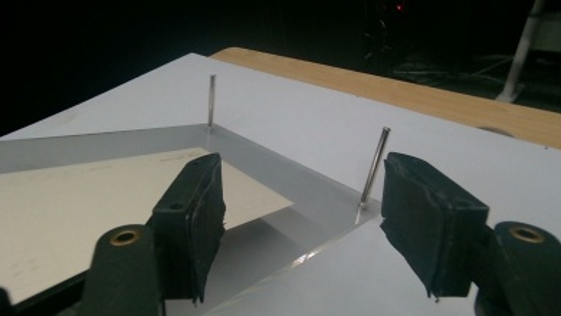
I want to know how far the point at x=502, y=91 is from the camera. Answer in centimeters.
147.2 cm
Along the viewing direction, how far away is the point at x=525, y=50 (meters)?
1.316 m
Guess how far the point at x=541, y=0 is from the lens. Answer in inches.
47.2 in
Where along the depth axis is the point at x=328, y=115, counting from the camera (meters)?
0.387 m
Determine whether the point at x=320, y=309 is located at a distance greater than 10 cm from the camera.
yes
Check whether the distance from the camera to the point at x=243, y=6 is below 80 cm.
no
